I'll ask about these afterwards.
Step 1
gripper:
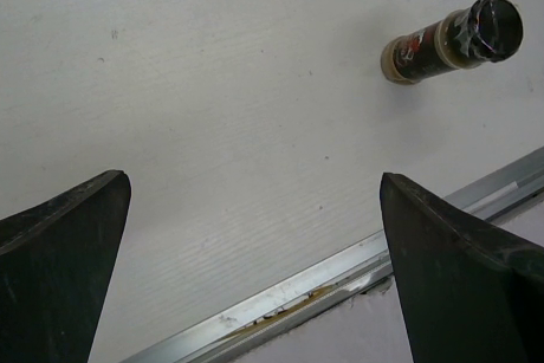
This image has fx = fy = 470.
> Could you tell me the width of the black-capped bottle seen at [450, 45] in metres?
0.035
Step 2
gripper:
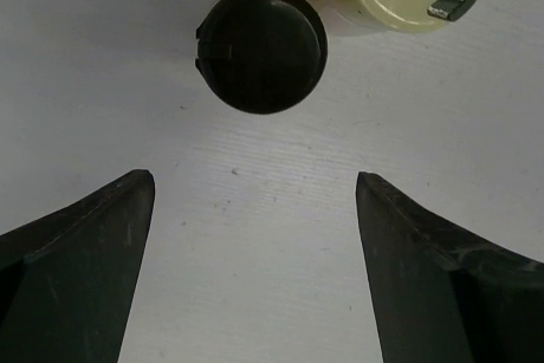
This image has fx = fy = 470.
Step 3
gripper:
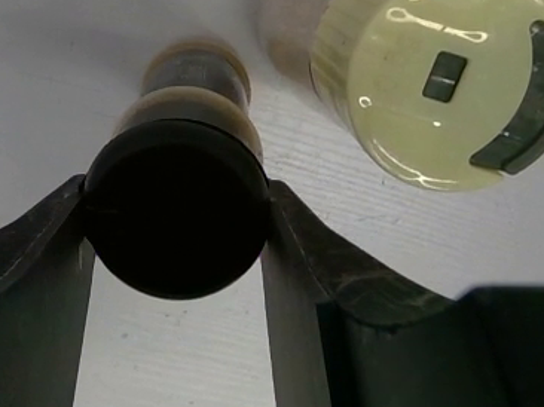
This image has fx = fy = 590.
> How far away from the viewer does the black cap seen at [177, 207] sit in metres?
0.122
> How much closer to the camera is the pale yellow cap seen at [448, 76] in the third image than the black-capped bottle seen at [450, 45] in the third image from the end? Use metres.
0.188
